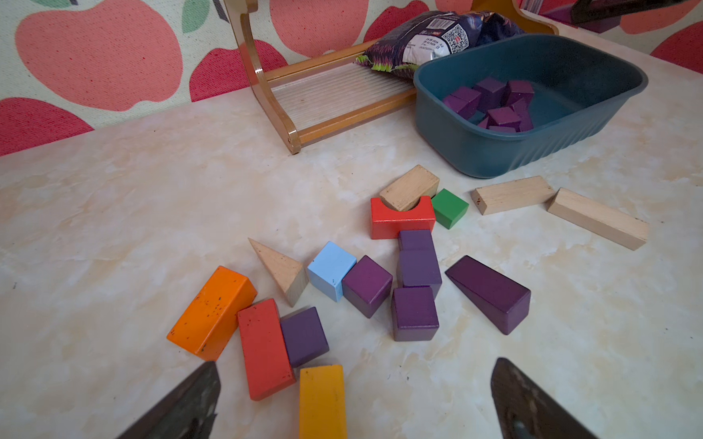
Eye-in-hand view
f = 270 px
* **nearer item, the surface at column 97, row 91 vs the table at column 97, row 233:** The table at column 97, row 233
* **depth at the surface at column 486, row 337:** 210 mm
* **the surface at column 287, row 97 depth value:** 430 mm
